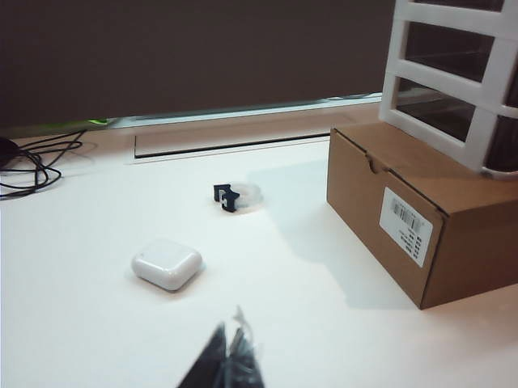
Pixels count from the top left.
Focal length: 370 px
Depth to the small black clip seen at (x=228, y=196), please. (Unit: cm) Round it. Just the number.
41
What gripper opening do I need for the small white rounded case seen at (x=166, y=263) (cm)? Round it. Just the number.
5
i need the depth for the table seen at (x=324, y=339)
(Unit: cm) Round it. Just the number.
27
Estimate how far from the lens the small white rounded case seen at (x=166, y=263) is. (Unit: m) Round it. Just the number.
0.31
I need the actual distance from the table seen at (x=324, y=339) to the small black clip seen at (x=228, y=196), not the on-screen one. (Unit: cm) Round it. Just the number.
19
